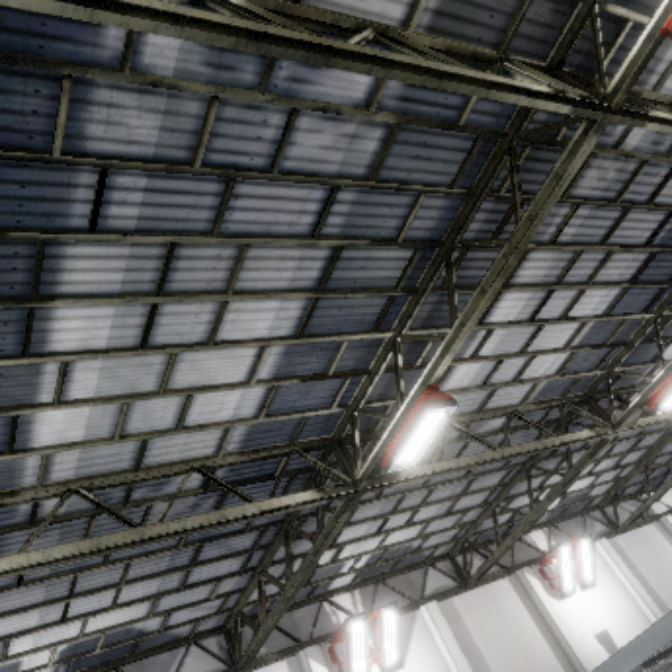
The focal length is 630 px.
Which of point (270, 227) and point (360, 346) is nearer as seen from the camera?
point (270, 227)

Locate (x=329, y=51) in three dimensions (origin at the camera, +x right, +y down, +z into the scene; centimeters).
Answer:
(-6, -238, 489)

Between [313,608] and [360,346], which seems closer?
[360,346]

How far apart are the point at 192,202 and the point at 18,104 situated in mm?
2135

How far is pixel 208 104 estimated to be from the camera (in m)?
6.04

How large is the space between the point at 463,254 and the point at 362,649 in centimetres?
1185

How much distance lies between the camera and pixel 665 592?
23.8 meters

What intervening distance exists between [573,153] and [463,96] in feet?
4.87

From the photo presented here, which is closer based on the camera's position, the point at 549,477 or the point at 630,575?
the point at 549,477

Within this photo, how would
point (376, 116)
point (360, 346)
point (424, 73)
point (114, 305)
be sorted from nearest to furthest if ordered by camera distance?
point (424, 73), point (376, 116), point (114, 305), point (360, 346)

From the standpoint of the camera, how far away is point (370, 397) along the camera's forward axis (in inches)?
472

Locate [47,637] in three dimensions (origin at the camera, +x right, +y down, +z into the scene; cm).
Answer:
(-575, 581, 1335)

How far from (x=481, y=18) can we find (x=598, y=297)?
7913 mm

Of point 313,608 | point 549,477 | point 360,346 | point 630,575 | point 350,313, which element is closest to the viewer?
point 350,313

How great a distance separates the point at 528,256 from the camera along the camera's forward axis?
10.8 metres

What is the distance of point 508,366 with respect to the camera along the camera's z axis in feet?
44.7

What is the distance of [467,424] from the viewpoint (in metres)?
14.8

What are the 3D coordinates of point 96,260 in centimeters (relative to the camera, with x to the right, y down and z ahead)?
(-273, -88, 692)

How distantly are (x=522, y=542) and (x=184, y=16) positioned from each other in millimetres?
22031

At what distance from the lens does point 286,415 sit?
11.0m

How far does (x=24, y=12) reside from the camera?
15.3ft

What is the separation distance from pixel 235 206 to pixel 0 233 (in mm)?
2523

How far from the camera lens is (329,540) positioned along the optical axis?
12.8 metres
